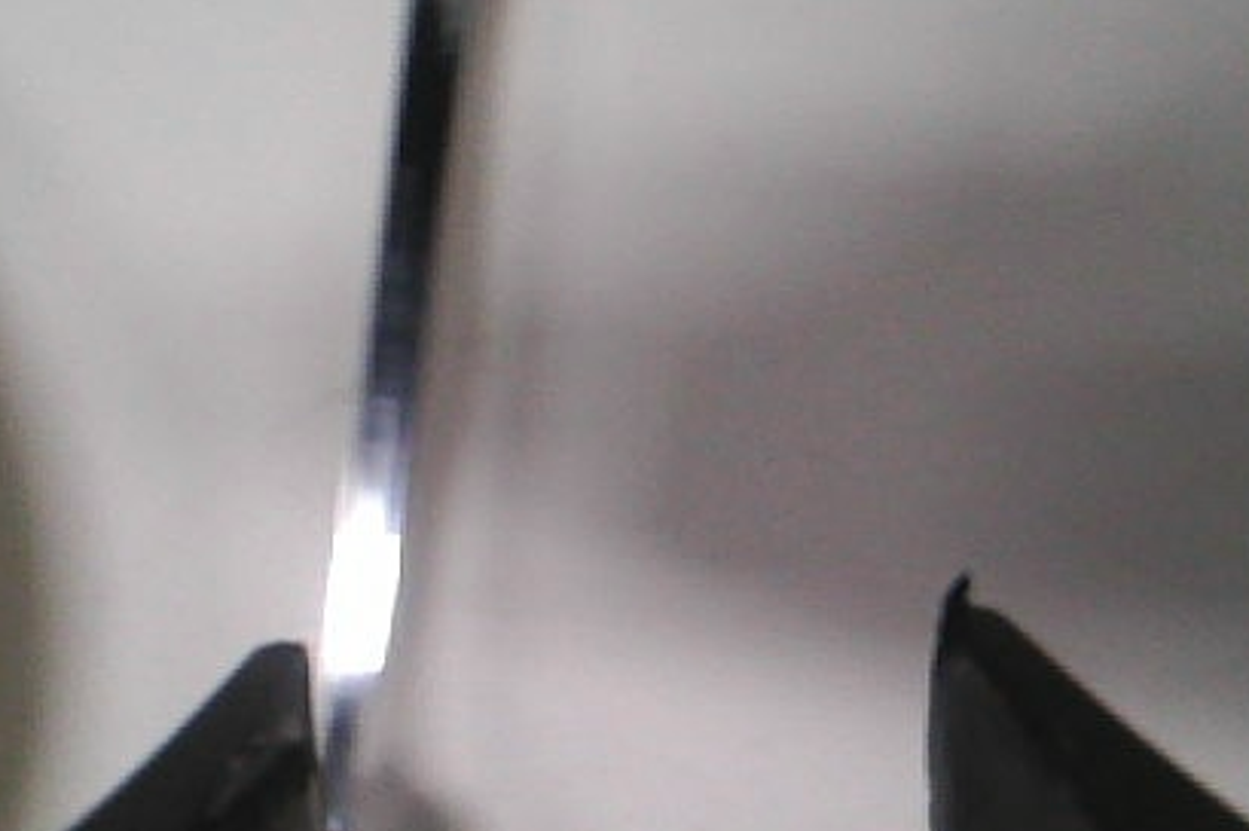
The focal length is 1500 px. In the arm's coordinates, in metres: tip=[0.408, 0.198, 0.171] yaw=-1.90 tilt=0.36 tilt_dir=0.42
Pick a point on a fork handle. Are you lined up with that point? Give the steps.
Fork handle: pixel (410, 215)
Where the gripper would land: (749, 566)
Error right in the picture ≈ -0.037 m
Error up in the picture ≈ 0.040 m
Picture right, in the arm's axes = (cos(yaw), sin(yaw)) = (cos(-1.90), sin(-1.90)) = (-0.323, -0.946)
Picture up, in the arm's axes = (-sin(yaw), cos(yaw)) = (0.946, -0.323)
Move = error right * picture right + error up * picture up = -0.037 * (-0.323, -0.946) + 0.040 * (0.946, -0.323) = (0.050, 0.022) m
Goal = tip + move = (0.408, 0.198) + (0.050, 0.022) = (0.458, 0.220) m
Length of the move = sqrt(0.050^2 + 0.022^2) = 0.055 m
Lined up (within 0.02 m)? 0.055 >= 0.02, so no
